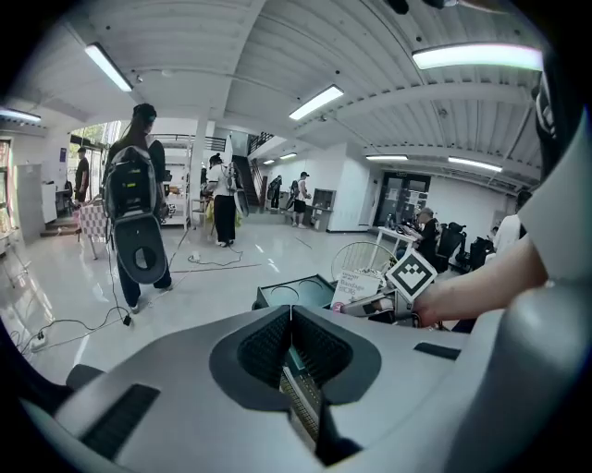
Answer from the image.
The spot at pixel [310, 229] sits 4.18 m from the camera.
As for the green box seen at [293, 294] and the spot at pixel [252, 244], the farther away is the spot at pixel [252, 244].
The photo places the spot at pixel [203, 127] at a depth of 2.36 m.
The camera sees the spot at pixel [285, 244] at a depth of 2.73 m.
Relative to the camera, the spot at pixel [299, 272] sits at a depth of 1.89 m.
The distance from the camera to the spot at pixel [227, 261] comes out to 1.80 m.
